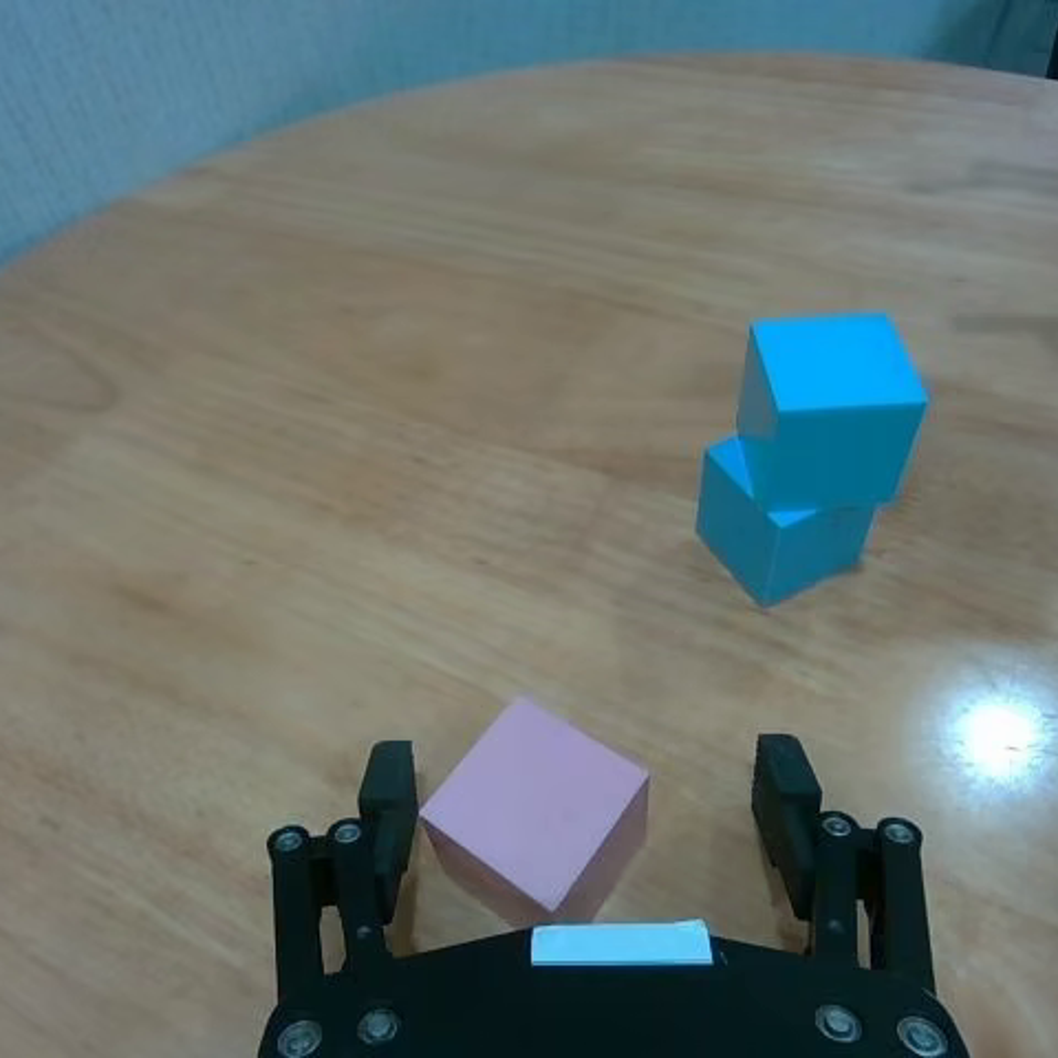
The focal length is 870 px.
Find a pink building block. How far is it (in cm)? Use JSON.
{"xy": [534, 810], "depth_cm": 15.2}
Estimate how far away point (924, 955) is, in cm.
12.2
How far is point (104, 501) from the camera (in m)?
0.257
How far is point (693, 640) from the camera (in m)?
0.209
